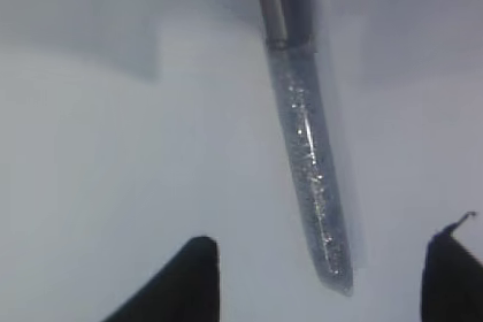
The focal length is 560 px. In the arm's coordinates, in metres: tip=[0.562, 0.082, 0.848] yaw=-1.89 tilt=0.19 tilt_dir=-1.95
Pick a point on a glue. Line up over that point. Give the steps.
Glue: pixel (305, 156)
Where the gripper would land: (276, 134)
Gap right in the image ≈ 0.009 m
Gap up in the image ≈ -0.004 m
Image right, in the arm's axes = (cos(yaw), sin(yaw)) = (cos(-1.89), sin(-1.89)) = (-0.314, -0.949)
Image up, in the arm's axes = (-sin(yaw), cos(yaw)) = (0.949, -0.314)
Move = gap right · image right + gap up · image up = 0.009 · (-0.314, -0.949) + (-0.004) · (0.949, -0.314) = (-0.007, -0.007) m
Goal = tip + move = (0.562, 0.082) + (-0.007, -0.007) = (0.555, 0.075) m
Distance to move = √((-0.007)² + (-0.007)²) = 0.010 m
Lined up already (within 0.02 m)? 0.010 < 0.02, so yes
